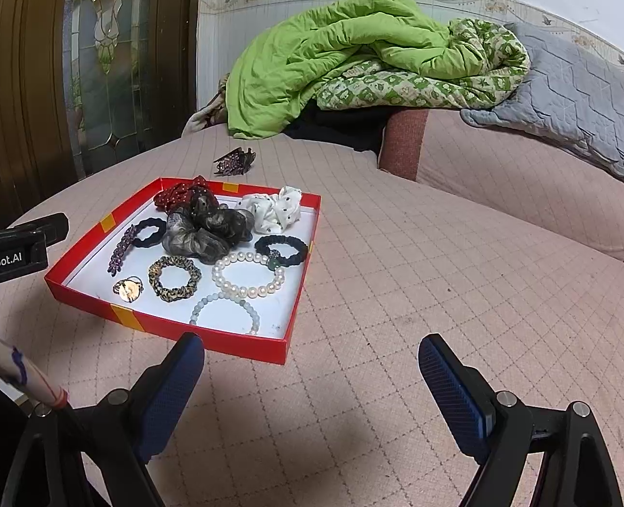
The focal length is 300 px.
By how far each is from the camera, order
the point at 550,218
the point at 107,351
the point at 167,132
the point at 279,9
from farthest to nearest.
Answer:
the point at 167,132
the point at 279,9
the point at 550,218
the point at 107,351

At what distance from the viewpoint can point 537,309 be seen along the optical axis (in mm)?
293

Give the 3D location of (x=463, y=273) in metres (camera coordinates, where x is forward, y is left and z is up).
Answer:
(0.343, -0.194, -0.025)

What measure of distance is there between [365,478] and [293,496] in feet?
0.153

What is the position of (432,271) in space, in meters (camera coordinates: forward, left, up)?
(0.341, -0.148, -0.022)

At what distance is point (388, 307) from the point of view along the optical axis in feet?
0.936

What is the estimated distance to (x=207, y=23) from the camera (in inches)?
35.60

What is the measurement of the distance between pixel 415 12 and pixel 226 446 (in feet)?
3.000

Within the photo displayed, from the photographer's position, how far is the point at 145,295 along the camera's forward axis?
250mm

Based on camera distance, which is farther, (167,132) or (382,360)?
(167,132)

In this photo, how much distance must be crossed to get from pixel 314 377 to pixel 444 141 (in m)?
0.585

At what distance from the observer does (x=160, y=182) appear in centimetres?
42.1

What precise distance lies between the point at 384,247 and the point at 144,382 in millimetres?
337

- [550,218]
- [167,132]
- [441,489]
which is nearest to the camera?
[441,489]

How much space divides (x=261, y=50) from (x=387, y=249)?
704 millimetres

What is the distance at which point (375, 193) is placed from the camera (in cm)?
52.1

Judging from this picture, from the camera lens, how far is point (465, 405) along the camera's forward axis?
0.069 meters

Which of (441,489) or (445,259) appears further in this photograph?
(445,259)

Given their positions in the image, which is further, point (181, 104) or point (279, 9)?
point (181, 104)

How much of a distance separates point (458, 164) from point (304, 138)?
1.252 feet

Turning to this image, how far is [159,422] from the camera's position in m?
0.066

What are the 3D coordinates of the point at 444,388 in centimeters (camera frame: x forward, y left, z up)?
(8.3, -4.4, -4.5)

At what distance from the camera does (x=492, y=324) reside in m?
0.273
